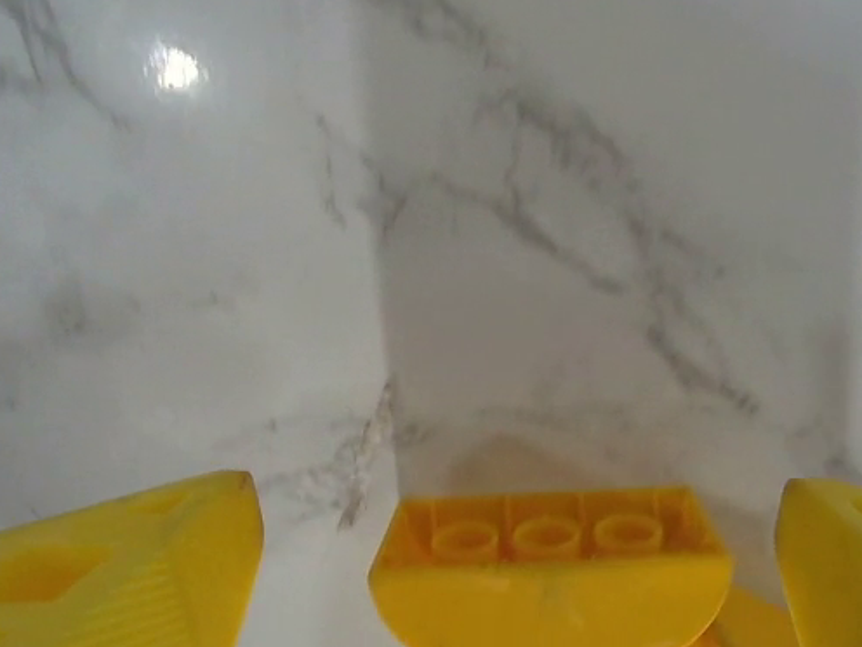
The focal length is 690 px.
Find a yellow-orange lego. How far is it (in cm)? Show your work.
Position in the image: (551, 576)
Opposite edges: (371, 573), (732, 573)
Apparent span = 732 - 371 = 361 px
Physical span ≈ 6.3 cm
Depth = focal length × physical span / apparent span = 690 × 6.3 / 361 = 12.0 cm
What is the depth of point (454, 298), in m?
0.15
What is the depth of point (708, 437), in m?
0.15
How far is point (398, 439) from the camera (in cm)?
15.0
